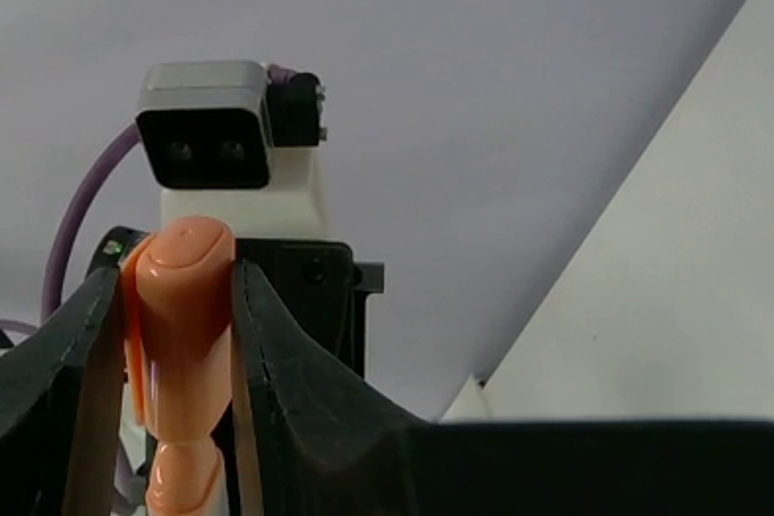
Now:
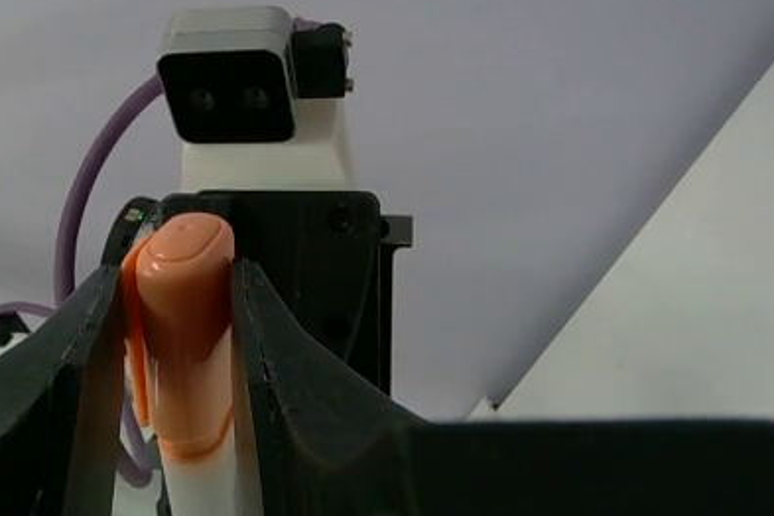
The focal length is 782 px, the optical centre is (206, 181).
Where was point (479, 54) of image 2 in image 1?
[439, 46]
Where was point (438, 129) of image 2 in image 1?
[404, 121]
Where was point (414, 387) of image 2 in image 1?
[398, 375]
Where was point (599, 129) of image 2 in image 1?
[560, 112]
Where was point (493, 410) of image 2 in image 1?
[475, 394]
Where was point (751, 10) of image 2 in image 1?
out of view
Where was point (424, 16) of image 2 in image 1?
[383, 13]
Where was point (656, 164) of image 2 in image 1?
[617, 144]
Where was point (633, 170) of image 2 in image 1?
[595, 151]
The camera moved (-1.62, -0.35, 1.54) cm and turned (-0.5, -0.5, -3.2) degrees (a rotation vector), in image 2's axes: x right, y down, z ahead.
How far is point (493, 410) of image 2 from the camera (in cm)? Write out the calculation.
Same point in image 1: (475, 394)
Lens distortion: small
Corrected for the turn = (475, 394) rotated by (0.5, 0.5, 3.2) degrees = (470, 402)
Parallax in x = 470 - 493 = -23 px
Pixels from centre = 470 - 206 = 264 px
Depth = (focal length * move right - pixels from centre * move ahead) / parallax = (782 * (-1.62) - 264 * 1.54) / (-23) = (-1266.84 - 406.56) / (-23) = -1673.4 / (-23) = 72.8 cm
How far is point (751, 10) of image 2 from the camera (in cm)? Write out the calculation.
Same point in image 1: out of view, so can't triangulate
Depth ~ 59.9 cm
